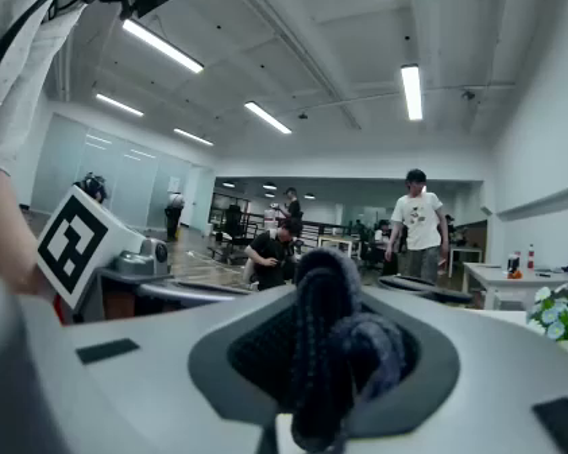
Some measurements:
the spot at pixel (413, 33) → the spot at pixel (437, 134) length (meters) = 2.4
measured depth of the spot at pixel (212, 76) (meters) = 3.7
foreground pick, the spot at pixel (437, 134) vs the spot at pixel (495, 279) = spot at pixel (495, 279)
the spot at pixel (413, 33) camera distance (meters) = 1.5
